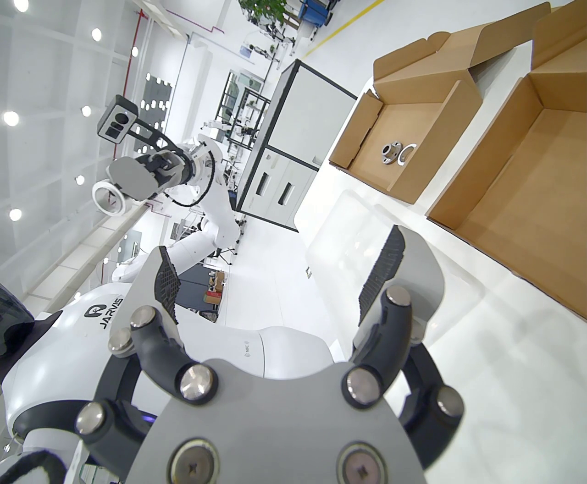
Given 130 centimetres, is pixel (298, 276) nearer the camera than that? No.
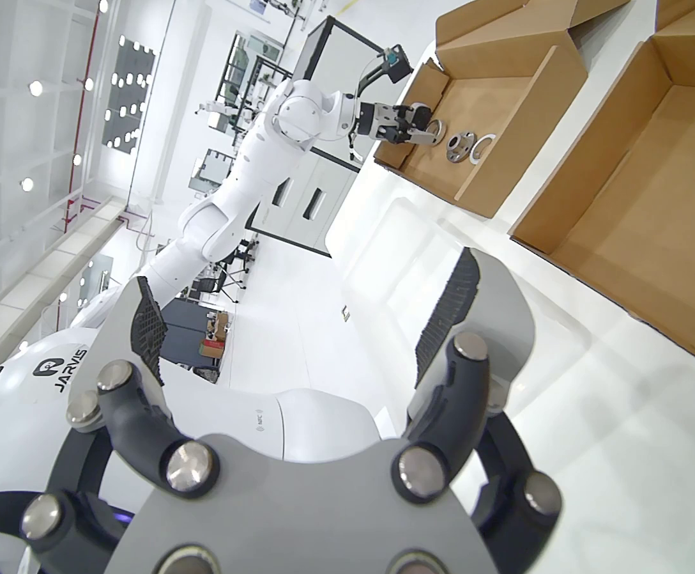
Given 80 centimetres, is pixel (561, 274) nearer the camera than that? Yes.
